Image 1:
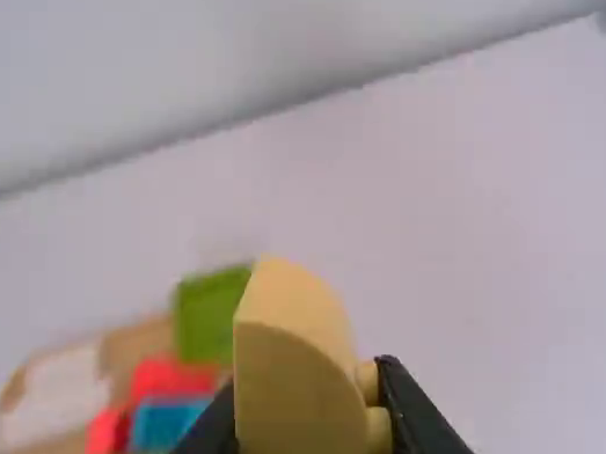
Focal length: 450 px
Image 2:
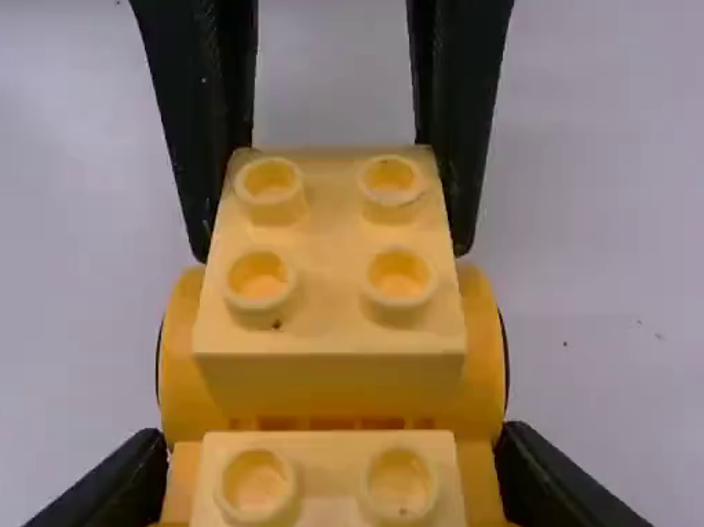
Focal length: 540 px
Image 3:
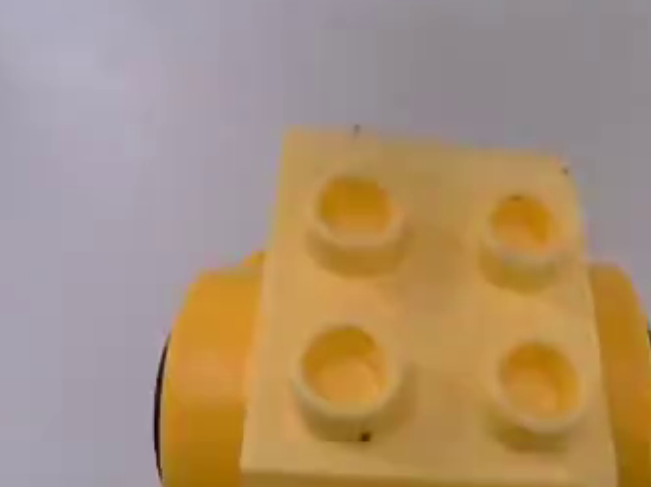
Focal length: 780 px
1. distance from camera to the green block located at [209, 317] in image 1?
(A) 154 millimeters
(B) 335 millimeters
(B)
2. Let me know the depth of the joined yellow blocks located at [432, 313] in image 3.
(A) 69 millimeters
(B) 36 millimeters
(A)
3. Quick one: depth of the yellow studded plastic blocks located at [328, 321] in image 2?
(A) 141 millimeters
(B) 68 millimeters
(B)
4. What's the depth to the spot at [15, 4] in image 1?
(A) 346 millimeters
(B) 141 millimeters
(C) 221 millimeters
(A)
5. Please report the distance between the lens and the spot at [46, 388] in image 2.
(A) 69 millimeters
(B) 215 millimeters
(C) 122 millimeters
(C)
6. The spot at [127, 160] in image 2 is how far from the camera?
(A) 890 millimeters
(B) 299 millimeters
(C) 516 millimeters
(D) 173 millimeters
(D)
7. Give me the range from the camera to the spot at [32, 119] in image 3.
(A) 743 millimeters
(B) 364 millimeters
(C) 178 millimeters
(C)
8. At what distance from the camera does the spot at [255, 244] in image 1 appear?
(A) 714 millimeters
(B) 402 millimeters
(B)
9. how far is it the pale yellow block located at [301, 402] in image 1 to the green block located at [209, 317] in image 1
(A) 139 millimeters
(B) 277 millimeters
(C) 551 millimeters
(B)
